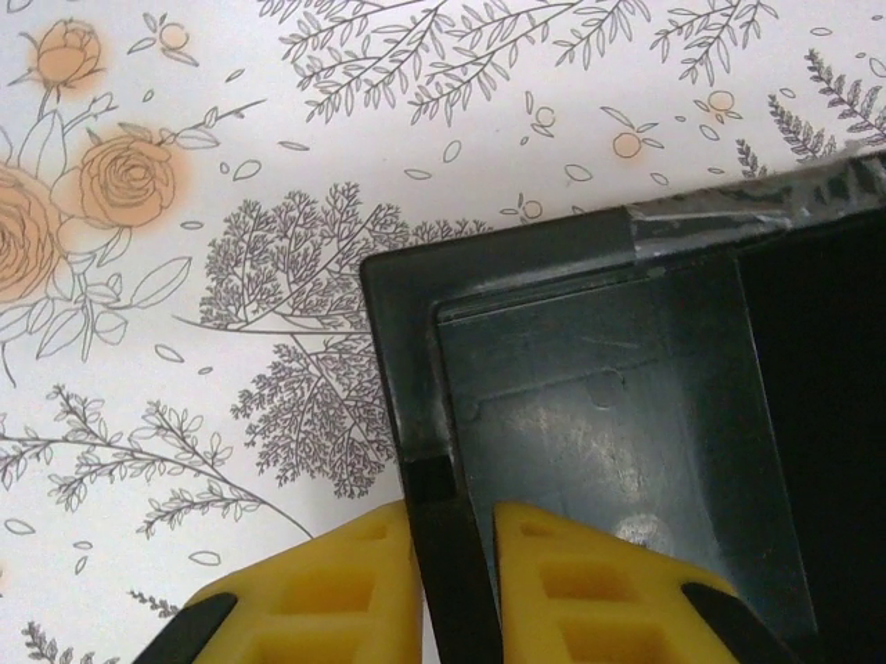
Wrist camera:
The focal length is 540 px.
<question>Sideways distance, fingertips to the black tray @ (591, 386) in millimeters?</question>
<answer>Right: 40 millimetres</answer>
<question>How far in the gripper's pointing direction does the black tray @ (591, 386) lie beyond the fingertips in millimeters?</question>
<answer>~64 millimetres</answer>
